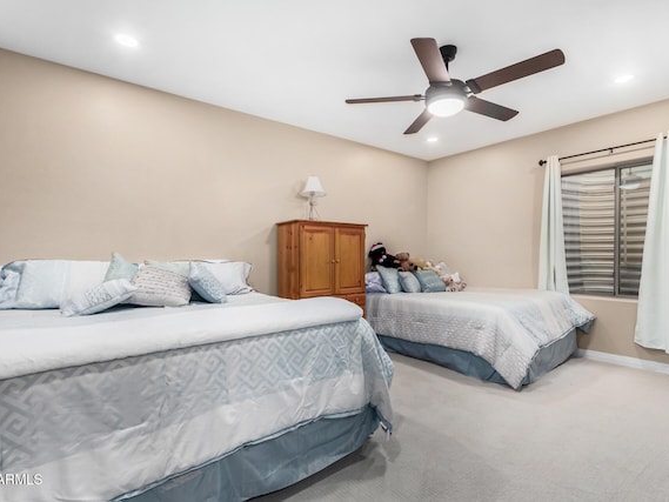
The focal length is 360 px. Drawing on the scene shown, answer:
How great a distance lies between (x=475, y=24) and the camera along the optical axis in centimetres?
228

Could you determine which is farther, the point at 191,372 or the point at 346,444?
the point at 346,444

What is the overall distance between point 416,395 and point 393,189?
9.96 feet

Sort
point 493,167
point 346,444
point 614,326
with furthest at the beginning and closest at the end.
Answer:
point 493,167
point 614,326
point 346,444

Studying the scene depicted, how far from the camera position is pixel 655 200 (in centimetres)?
333

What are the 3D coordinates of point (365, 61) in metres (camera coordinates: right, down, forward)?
(0.23, -1.44, 2.72)

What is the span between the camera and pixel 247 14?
87.0 inches

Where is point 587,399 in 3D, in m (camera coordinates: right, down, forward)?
(1.94, 1.14, 2.73)

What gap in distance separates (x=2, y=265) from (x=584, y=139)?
5.43 m

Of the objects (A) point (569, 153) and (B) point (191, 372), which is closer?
(B) point (191, 372)

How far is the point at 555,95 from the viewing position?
129 inches

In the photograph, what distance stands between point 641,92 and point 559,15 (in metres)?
1.73

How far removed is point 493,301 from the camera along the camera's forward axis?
133 inches

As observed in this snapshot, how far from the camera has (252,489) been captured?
1.53m

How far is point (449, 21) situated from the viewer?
2.26m

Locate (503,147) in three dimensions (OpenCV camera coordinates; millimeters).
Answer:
(2189, -1336, 4605)

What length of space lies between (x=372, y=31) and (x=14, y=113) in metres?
2.63

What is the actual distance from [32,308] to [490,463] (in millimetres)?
2890

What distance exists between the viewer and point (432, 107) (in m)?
2.56

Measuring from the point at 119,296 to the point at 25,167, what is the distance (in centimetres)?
146

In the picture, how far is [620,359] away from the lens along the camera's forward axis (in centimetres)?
361

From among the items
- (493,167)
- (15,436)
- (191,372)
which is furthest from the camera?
(493,167)

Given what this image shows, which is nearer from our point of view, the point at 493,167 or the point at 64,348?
the point at 64,348
